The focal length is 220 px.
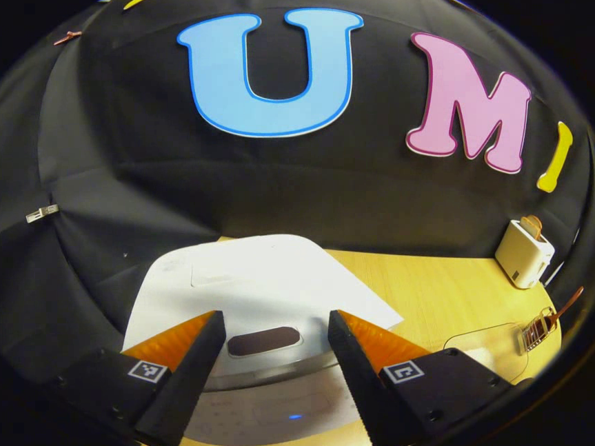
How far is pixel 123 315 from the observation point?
538 mm

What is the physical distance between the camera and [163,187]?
0.482 meters

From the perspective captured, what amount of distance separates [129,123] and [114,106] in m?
0.076

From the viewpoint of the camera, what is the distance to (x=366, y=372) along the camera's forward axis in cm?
7.6

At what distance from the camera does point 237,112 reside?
1.126ft

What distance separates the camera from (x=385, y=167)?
409mm

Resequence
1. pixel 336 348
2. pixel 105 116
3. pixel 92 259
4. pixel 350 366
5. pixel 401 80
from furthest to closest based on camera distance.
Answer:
1. pixel 92 259
2. pixel 105 116
3. pixel 401 80
4. pixel 336 348
5. pixel 350 366

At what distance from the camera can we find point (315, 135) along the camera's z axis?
376 mm

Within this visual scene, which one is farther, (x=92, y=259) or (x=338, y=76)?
(x=92, y=259)

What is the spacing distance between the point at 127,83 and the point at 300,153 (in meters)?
0.438

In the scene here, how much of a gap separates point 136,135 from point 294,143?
36.7 cm

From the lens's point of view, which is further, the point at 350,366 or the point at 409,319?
the point at 409,319

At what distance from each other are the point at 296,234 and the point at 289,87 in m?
0.396

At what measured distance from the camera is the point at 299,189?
47.0 cm

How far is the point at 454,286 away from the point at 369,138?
0.501 metres

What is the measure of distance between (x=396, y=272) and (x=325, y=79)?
54.6cm

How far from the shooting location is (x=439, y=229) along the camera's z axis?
523 mm

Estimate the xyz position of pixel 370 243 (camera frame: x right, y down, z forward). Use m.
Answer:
(0.199, 0.063, 0.577)

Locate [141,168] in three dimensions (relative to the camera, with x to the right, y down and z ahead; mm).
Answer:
(-384, -157, 438)

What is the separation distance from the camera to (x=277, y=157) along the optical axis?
16.36 inches

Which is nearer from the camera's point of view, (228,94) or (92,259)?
(228,94)

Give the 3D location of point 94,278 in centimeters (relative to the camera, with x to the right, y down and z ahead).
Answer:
(-62.5, 19.7, 45.4)

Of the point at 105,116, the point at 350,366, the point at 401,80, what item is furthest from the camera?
the point at 105,116
